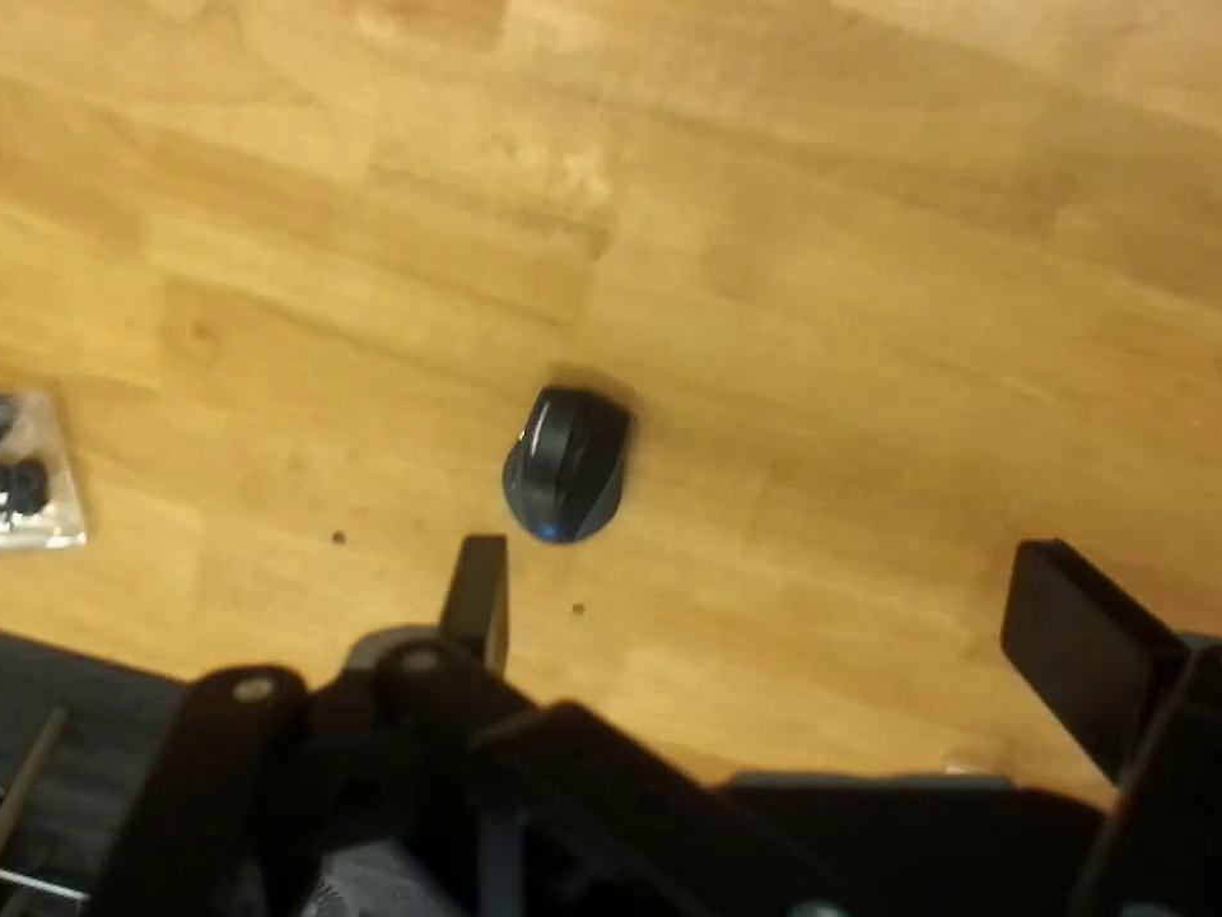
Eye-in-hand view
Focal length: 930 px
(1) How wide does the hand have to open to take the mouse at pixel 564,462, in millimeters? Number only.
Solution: 66
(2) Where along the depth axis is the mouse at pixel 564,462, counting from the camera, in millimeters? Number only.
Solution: 512
